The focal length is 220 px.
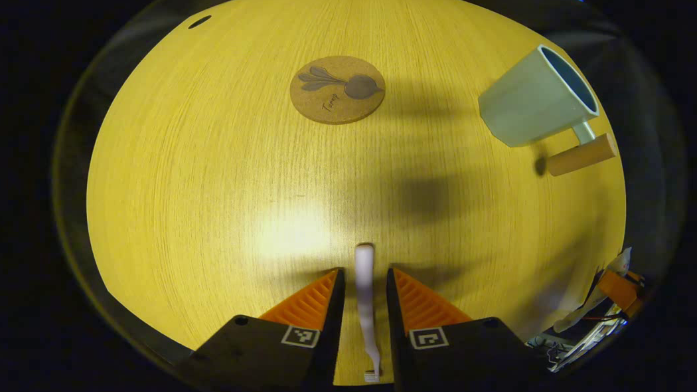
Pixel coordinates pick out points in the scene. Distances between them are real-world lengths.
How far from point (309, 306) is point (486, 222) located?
0.154 meters

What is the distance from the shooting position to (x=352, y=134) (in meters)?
0.155

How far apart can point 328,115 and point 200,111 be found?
0.417ft

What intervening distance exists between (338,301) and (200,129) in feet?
0.631

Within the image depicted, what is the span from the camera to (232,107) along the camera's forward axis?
15.3cm

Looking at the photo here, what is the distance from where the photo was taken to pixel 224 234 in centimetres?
14.4

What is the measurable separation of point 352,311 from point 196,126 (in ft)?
0.734

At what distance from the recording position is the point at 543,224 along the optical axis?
0.501 ft

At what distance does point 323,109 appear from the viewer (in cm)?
15.3

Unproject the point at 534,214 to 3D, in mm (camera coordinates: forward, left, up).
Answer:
(154, -187, -24)

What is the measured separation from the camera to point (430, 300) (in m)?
0.097

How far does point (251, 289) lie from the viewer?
14.1cm

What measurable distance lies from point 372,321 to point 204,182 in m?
0.183

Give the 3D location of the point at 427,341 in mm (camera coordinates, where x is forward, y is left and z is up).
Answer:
(61, -29, -65)

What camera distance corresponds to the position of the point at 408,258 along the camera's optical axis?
0.483 ft

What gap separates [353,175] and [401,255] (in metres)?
0.076

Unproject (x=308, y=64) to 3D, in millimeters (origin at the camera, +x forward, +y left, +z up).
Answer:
(158, 41, 136)

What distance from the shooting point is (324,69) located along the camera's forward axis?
0.517ft
